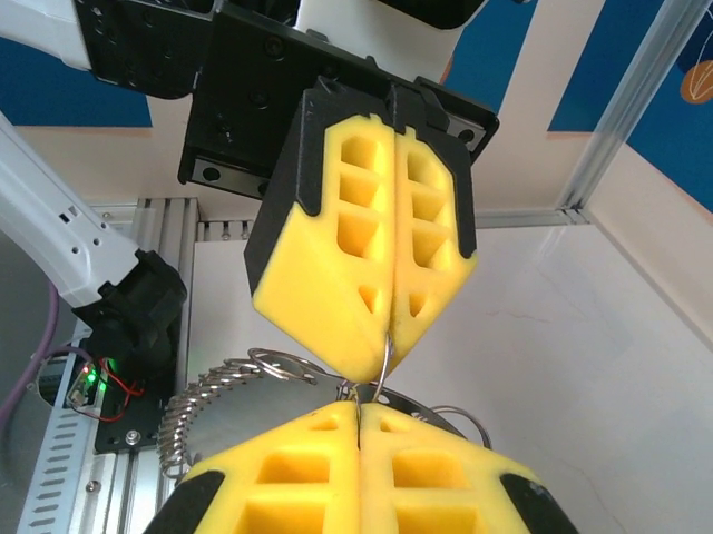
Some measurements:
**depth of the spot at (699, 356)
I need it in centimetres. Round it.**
Somewhere near 60cm.

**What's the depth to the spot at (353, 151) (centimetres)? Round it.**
It's 11cm away.

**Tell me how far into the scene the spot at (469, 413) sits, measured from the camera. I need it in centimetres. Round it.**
Somewhere near 50cm.

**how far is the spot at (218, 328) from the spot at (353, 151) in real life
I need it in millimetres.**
About 471mm, straight-line.

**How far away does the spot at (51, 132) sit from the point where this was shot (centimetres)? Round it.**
59cm or so.

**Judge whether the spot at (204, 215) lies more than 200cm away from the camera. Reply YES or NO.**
NO

